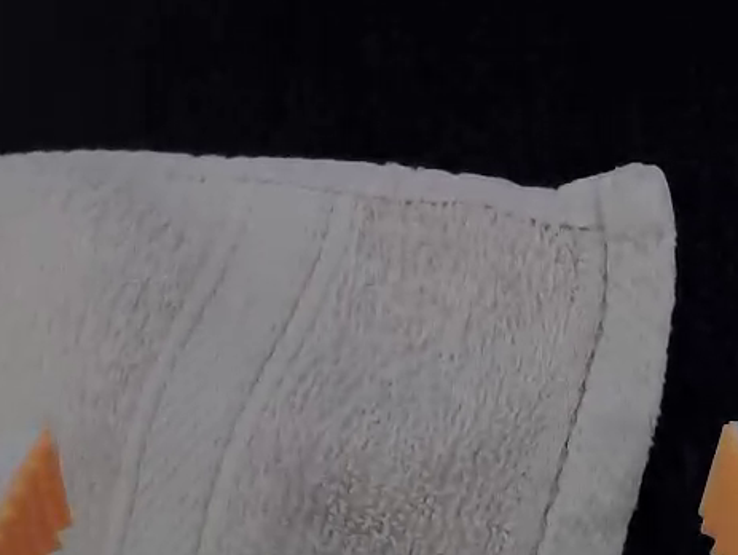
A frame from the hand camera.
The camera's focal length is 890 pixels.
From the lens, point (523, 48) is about 181 mm away.
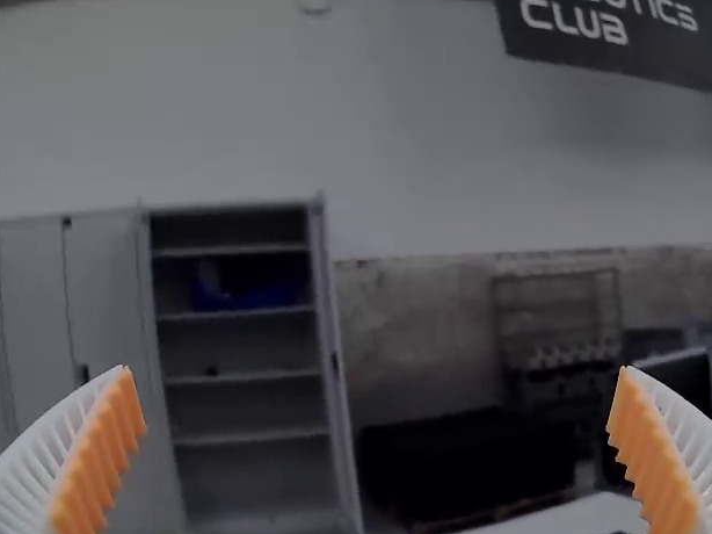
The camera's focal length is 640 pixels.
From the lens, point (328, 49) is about 4250 mm away.
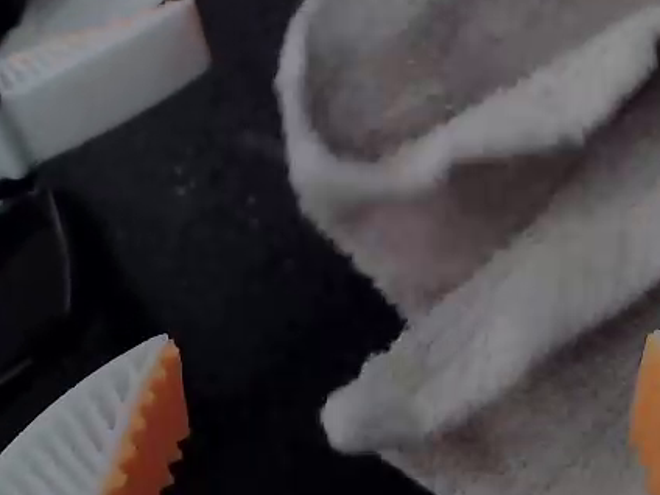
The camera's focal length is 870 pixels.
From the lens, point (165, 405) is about 126 mm away.
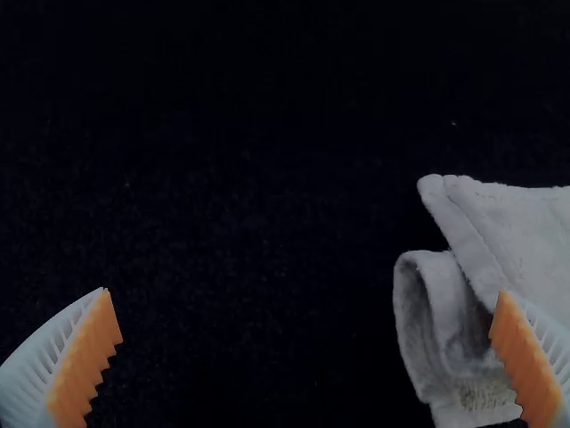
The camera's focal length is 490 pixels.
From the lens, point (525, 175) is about 254 mm away.
